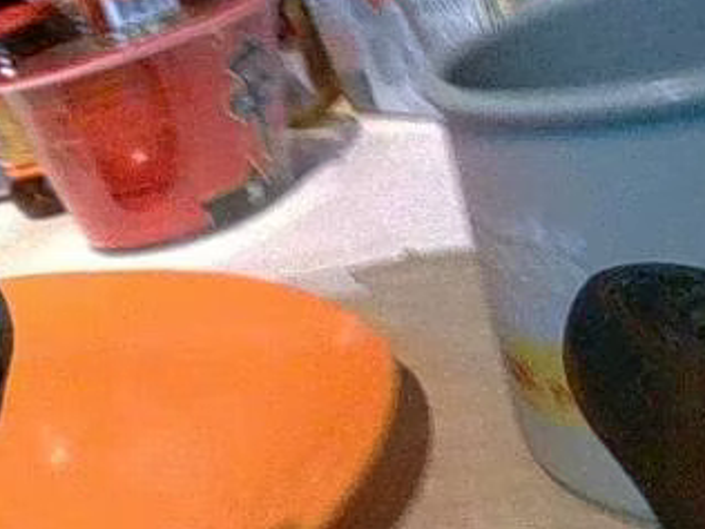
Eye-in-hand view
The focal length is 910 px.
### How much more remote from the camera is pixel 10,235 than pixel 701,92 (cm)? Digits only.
33.7

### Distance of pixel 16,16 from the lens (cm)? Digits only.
43.4

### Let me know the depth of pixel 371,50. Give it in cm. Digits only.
43.0

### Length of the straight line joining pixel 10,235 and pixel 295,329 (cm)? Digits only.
28.2

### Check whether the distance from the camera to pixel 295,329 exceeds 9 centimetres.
Yes

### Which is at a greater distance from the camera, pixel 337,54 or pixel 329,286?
pixel 337,54

